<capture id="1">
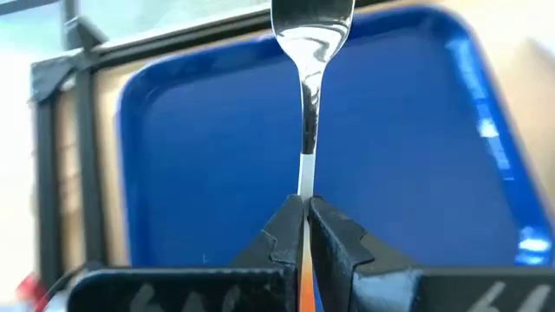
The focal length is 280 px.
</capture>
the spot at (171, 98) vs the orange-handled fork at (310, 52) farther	The spot at (171, 98).
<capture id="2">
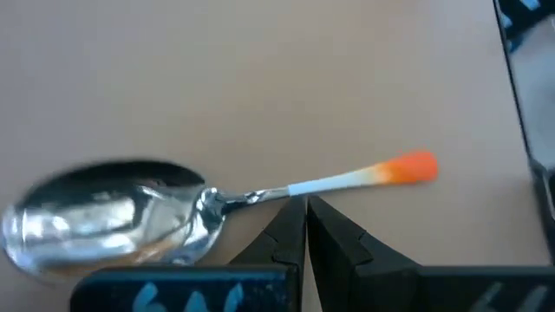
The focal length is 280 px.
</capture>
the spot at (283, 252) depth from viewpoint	0.061m.
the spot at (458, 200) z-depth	0.163m.
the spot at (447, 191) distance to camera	0.161m.
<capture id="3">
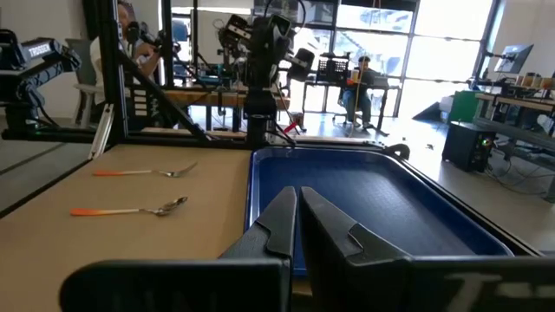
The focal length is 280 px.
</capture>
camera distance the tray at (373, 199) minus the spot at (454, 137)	-3.127m.
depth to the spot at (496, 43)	4.504m.
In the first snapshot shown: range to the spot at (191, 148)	0.363m.
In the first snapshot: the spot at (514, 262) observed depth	0.303m.
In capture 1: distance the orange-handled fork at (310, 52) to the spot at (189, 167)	0.285m.
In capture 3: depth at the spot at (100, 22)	0.646m.
